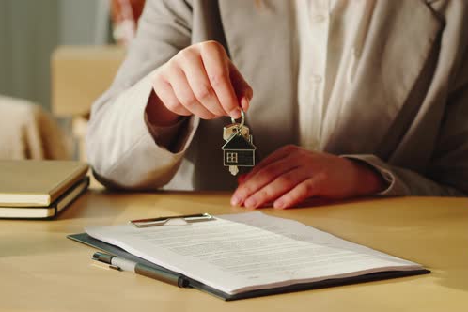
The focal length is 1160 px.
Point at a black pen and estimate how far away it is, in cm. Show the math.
Pixel: (142, 270)
Endpoints: (93, 256), (189, 283)
Size in pixels = sqrt((189 - 93)^2 + (283 - 256)^2) = 100 px
Actual size: about 10.2 cm
Distance = focal length * actual size / size in pixels = 1160 * 10.2 / 100 = 118.3 cm
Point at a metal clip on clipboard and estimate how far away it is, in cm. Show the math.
Pixel: (169, 218)
Endpoints: (131, 223), (212, 216)
Size in pixels = sqrt((212 - 131)^2 + (223 - 216)^2) = 81 px
Actual size: about 9.8 cm
Distance = focal length * actual size / size in pixels = 1160 * 9.8 / 81 = 140.3 cm
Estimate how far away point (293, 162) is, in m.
1.638
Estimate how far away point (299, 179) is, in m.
1.605
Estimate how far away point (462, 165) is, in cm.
192.0
